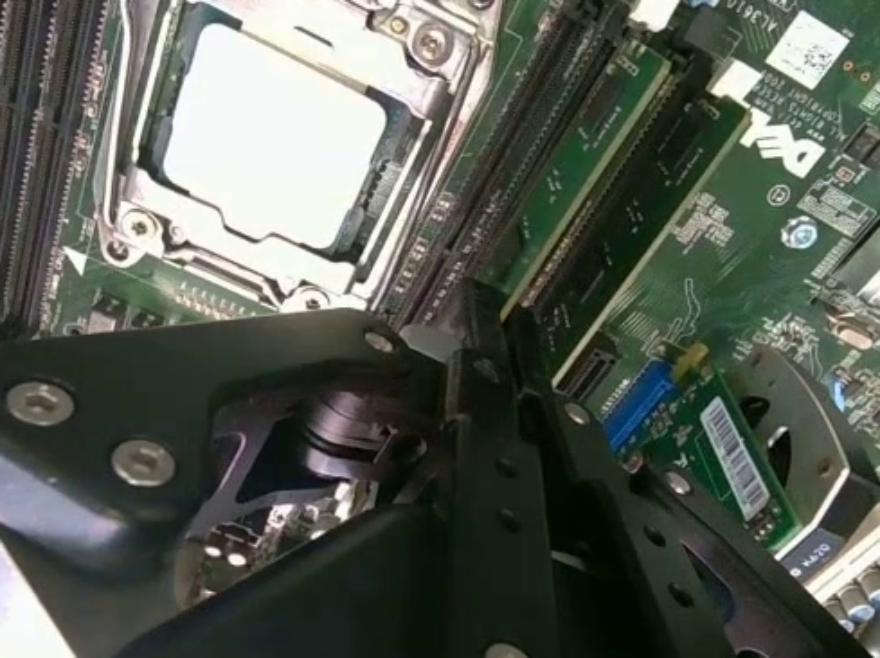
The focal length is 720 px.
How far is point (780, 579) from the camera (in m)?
0.106
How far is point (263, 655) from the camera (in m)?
0.064
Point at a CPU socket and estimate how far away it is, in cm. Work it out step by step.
Location: (305, 92)
Edge pixels: (123, 88), (455, 153)
Size in pixels = √((455 − 123)² + (153 − 88)²) = 338 px
True size ≈ 7.6 cm
Distance = focal length × true size ÷ size in pixels = 720 × 7.6 ÷ 338 = 16.2 cm
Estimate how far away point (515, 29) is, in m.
0.150
